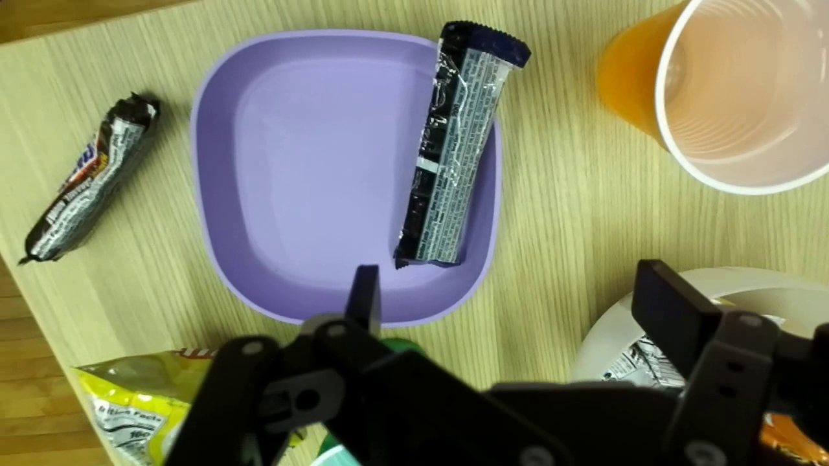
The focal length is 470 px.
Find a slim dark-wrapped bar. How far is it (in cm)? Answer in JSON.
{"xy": [482, 52], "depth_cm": 24.0}
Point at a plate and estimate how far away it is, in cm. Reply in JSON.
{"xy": [315, 96], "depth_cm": 29.5}
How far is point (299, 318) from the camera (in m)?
0.315
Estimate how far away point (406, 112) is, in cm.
29.7
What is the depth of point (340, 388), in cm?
10.3
